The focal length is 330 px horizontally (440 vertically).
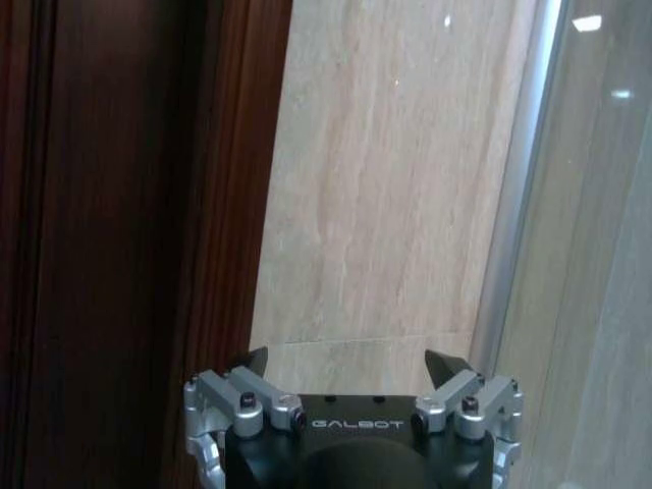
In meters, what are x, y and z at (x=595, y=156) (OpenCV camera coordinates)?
(0.448, -0.117, 0.566)

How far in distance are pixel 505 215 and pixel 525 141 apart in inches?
4.26

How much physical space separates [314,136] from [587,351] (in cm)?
52.4

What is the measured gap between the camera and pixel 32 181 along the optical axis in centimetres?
32.5

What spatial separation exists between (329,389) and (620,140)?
21.84 inches

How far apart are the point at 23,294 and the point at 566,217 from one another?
77.1cm

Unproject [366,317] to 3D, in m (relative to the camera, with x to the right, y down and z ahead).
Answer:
(0.050, 0.075, 0.479)

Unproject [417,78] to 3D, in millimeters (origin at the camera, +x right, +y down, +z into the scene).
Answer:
(120, -179, 469)

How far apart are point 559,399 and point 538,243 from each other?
0.675ft

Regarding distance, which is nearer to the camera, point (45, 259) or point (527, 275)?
point (45, 259)

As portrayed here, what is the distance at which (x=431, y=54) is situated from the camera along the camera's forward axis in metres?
0.479

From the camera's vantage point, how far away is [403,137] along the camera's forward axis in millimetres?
470

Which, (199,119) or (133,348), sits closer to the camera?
(199,119)

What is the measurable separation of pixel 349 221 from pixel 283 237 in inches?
3.80

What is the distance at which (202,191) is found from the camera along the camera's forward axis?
1.081 feet

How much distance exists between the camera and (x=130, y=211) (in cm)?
37.1

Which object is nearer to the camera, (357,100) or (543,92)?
(357,100)

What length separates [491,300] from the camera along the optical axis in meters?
0.639

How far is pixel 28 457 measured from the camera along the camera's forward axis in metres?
0.357

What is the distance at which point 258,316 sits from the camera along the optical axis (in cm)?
38.0

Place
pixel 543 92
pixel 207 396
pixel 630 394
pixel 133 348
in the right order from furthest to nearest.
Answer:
pixel 543 92 > pixel 630 394 > pixel 133 348 > pixel 207 396

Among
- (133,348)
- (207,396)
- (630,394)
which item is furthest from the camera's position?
(630,394)

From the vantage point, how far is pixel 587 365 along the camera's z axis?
549mm
